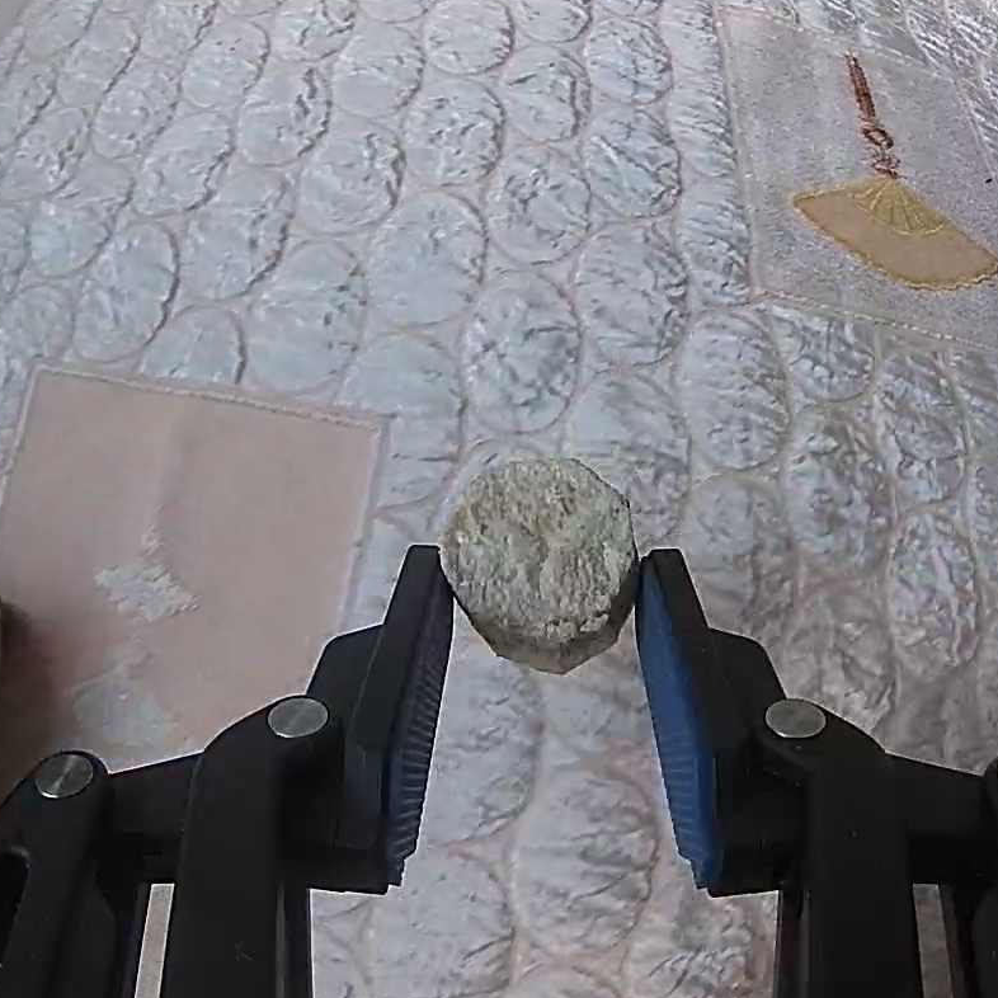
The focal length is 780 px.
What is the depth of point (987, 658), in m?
0.17
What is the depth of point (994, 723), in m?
0.16
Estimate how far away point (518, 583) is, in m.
0.11
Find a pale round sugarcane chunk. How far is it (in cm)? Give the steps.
Position in the image: (538, 542)
Edge pixels: (463, 609), (628, 511)
Apparent size = √((628 - 463)² + (609 - 511)²) = 192 px
Real size ≈ 2.9 cm
Distance = focal length · real size / apparent size = 780 · 2.9 / 192 = 11.8 cm
